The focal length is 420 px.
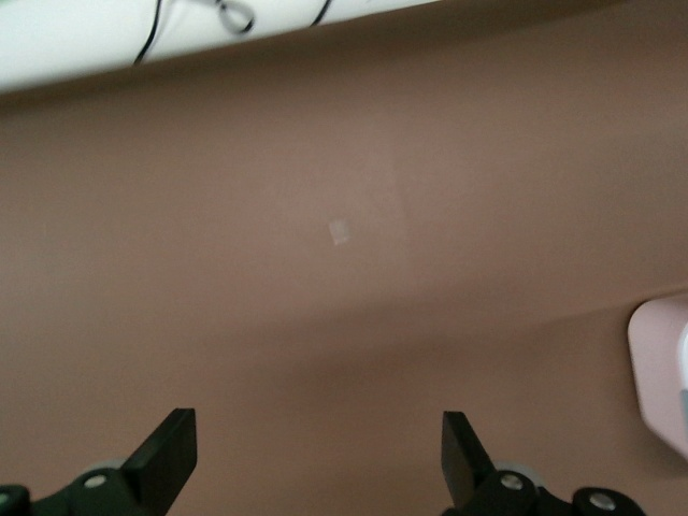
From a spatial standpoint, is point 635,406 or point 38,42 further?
point 635,406

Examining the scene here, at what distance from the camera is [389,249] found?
57.3cm

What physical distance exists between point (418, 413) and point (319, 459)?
157mm

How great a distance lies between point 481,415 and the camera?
1.919 ft

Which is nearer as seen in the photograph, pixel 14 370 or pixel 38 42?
pixel 38 42

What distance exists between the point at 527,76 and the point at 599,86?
9.7 cm

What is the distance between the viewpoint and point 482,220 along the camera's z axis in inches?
22.30

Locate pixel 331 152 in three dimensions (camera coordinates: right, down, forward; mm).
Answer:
(-21, -150, 565)

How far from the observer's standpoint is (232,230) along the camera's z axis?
0.577 metres

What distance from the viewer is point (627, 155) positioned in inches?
21.85

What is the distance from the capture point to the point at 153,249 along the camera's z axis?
582 mm

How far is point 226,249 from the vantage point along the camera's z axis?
579 millimetres

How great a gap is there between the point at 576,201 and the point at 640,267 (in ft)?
0.414

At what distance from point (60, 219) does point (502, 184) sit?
24.26 inches

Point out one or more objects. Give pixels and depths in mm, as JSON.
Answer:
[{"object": "box", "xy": [658, 376], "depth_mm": 503}]

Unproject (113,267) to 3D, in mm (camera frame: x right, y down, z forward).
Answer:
(-331, 6, 585)

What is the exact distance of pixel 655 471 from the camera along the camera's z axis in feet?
1.918
